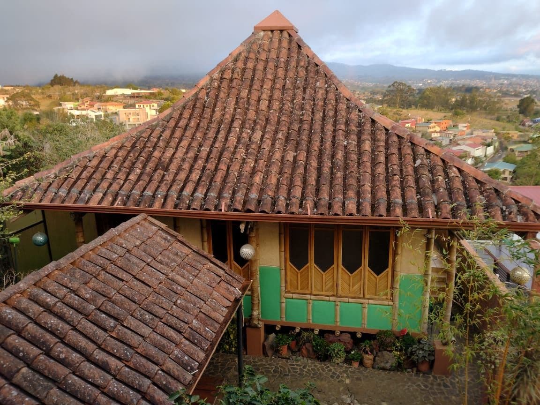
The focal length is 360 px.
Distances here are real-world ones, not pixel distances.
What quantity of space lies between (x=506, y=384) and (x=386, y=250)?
121 inches

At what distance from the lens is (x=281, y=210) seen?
5.91 m

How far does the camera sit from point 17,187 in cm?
698

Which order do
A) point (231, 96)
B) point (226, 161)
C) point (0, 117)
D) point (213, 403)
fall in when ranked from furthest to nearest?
point (0, 117) → point (231, 96) → point (226, 161) → point (213, 403)

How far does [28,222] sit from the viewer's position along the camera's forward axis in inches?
335

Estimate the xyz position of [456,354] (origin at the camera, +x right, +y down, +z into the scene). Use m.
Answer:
(2.36, 1.91, 4.54)

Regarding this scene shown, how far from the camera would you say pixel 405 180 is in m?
6.13

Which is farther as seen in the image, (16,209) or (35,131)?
(35,131)

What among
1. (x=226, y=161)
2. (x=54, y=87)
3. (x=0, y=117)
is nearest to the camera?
(x=226, y=161)

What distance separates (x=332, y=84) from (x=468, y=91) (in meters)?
79.5

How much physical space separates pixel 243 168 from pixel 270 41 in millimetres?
4133

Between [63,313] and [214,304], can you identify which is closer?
[63,313]

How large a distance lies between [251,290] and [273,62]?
532 centimetres

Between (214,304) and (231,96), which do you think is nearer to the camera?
(214,304)

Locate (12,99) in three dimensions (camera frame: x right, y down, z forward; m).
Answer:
(-42.32, -17.01, 59.22)

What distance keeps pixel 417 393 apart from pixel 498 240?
361 cm

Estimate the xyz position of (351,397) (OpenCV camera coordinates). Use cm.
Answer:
(142, 339, 626)

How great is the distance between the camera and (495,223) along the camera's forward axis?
4.70m

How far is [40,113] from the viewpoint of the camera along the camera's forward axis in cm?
4678

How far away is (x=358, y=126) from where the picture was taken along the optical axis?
724cm

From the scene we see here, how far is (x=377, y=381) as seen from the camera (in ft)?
21.6

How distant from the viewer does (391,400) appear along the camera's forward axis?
615 cm

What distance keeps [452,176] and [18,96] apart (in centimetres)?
7367
